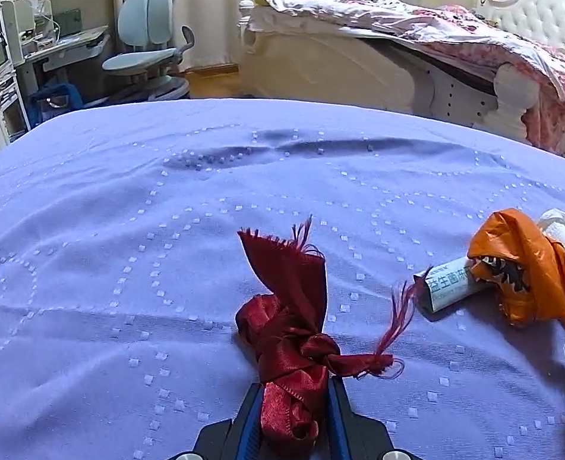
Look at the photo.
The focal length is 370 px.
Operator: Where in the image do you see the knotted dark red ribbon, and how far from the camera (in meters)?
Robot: 290,332, 0.12 m
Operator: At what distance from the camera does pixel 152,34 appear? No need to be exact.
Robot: Approximately 1.98 m
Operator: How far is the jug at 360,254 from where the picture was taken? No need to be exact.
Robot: No jug in this image
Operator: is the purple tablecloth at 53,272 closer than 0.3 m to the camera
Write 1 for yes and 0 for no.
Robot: 1
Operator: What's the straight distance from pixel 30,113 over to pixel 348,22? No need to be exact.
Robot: Approximately 1.52 m
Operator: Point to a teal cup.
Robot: No teal cup in this image
